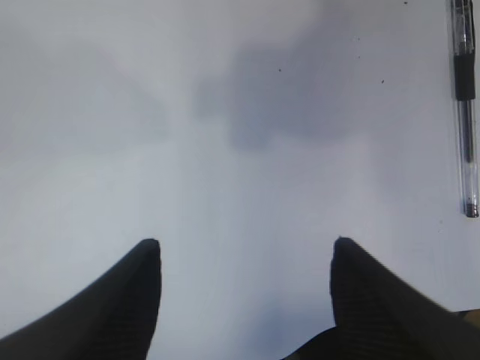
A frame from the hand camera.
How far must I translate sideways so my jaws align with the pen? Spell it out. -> Fifteen centimetres right.
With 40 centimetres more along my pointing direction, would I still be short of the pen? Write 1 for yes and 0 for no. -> 0
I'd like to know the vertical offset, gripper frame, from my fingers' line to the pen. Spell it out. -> Four centimetres up.
